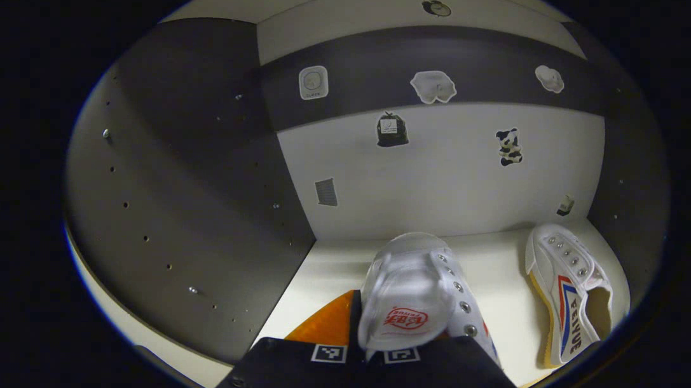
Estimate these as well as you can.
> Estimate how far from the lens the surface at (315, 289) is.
25.4 centimeters
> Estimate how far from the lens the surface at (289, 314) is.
21.4 centimeters
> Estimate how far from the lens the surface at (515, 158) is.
18.5 centimeters
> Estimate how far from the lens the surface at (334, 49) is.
17.6 centimeters
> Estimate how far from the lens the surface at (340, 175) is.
26.2 centimeters
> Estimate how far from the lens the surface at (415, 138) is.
21.3 centimeters
